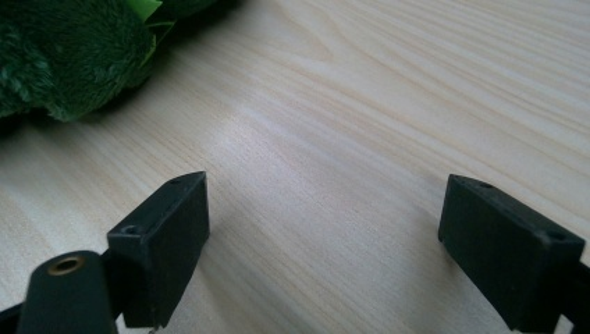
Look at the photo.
What's the z-distance of the toy at 71,57 from the camera?
100 millimeters
Which object has the greater depth, the spot at pixel 235,125 or the spot at pixel 498,240?
the spot at pixel 235,125
For the spot at pixel 67,25 and the spot at pixel 533,305, whose distance to the camera is larger?
the spot at pixel 67,25
Which is the more faraway one, the spot at pixel 295,272 or the spot at pixel 198,149?
the spot at pixel 198,149
Is the spot at pixel 238,206 in excess of 50 millimeters from the lens? (yes/no)
yes
The spot at pixel 533,305 is how far from the toy at 71,57?
143 millimeters
In three-dimensional space, how far apart are the spot at pixel 295,272 and the spot at pixel 235,125?
63 millimeters
